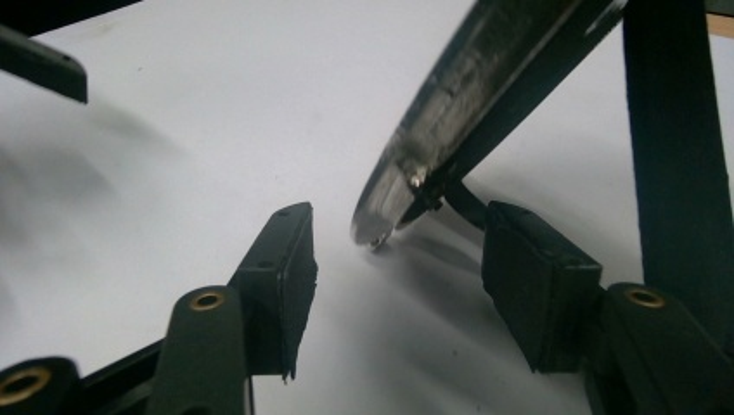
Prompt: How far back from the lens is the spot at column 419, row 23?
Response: 12.8 inches

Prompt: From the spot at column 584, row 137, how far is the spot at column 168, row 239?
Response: 8.9 inches

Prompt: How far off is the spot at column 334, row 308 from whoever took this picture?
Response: 5.9 inches

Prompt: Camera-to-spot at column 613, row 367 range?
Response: 2.5 inches

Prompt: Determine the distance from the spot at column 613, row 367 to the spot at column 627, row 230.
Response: 5.1 inches

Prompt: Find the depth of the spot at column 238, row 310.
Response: 2.6 inches

